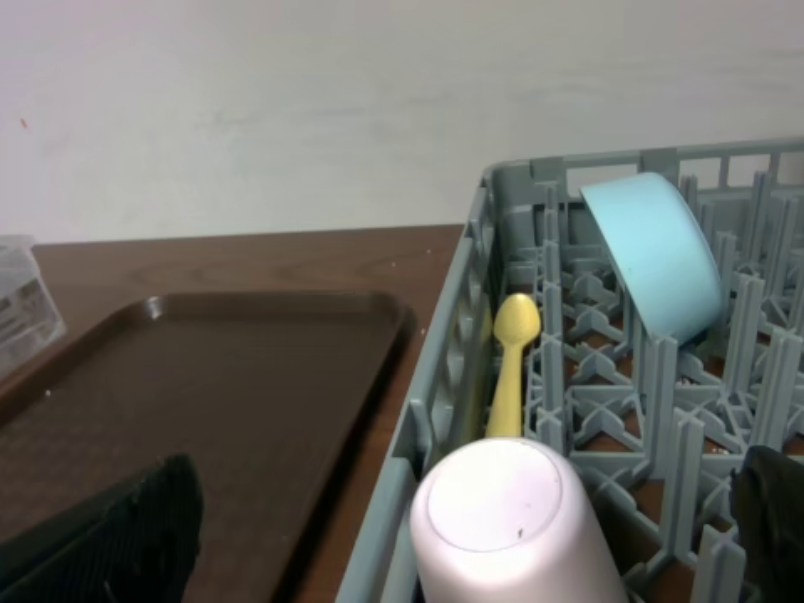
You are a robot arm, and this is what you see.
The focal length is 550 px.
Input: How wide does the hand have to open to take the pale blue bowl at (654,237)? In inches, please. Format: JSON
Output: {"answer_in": 2.0}
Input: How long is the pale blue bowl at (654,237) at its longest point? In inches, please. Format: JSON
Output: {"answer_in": 3.9}
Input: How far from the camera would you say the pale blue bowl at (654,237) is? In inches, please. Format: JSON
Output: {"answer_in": 11.6}
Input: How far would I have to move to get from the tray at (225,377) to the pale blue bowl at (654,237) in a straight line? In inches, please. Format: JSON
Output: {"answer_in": 13.0}
